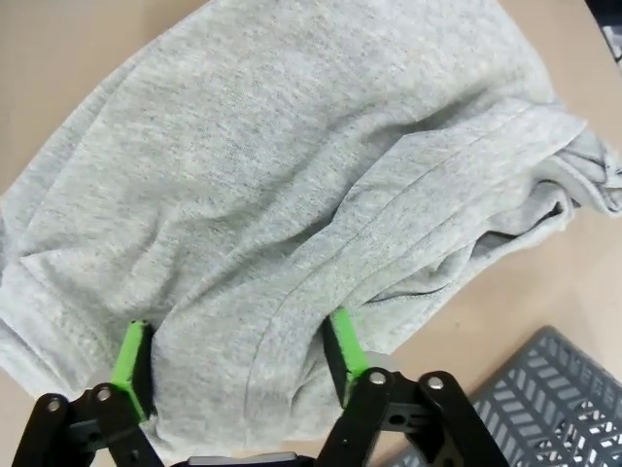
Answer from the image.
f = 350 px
Q: Is point <156, 385> set back farther from the camera than point <427, 70>?
A: yes
Q: Estimate the real-world distance between the cloth at <292, 185> and point <448, 81>. Measure in cm.
A: 6.5 cm
Q: Depth to point <448, 81>, please. Measure in cm.
A: 10.5 cm
Q: camera to the cloth at <292, 185> distance pls
Measure in cm.
A: 12.1 cm
Q: Judge whether point <296, 418> lies more than 8 cm away from the camera.
A: yes
Q: For this image, determine the depth of point <120, 15>. Measure in cm.
A: 10.3 cm
Q: Tell me the distance from the viewpoint to point <114, 165>. Measure in cm.
A: 11.2 cm
